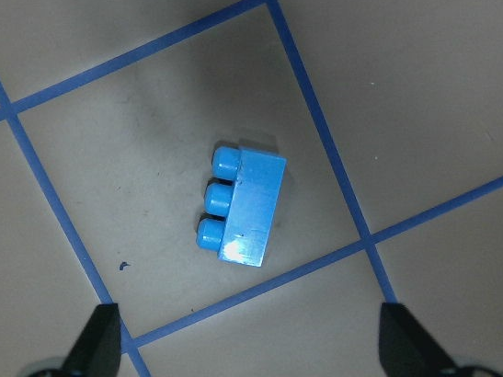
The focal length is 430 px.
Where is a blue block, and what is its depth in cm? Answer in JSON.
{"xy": [245, 202], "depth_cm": 34.9}
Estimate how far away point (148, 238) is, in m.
0.382
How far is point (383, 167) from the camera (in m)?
0.385
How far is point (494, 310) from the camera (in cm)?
41.3
